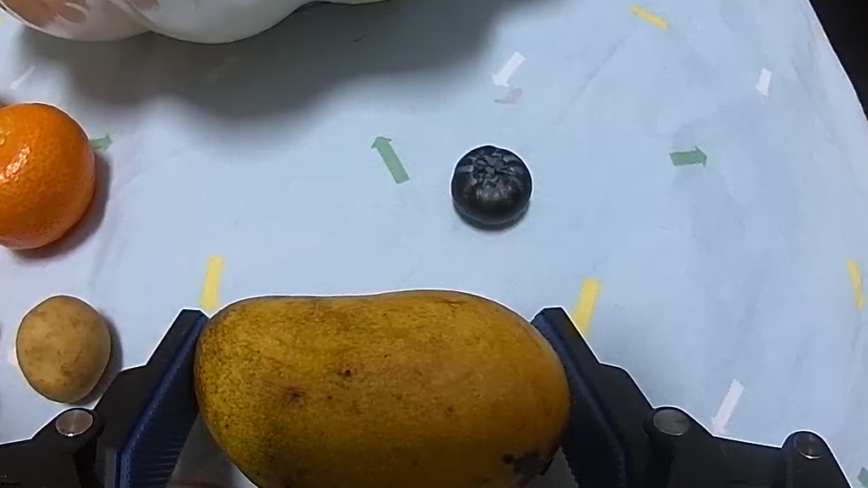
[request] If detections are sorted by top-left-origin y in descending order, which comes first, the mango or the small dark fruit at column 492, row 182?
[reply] The mango.
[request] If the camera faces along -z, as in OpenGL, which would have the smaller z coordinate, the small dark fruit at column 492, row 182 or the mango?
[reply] The small dark fruit.
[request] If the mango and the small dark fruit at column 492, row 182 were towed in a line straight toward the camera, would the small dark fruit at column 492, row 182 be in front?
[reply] No.
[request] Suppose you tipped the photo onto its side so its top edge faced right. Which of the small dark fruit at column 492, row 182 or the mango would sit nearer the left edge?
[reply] The mango.
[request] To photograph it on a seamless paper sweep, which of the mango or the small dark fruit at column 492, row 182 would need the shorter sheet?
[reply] The small dark fruit.
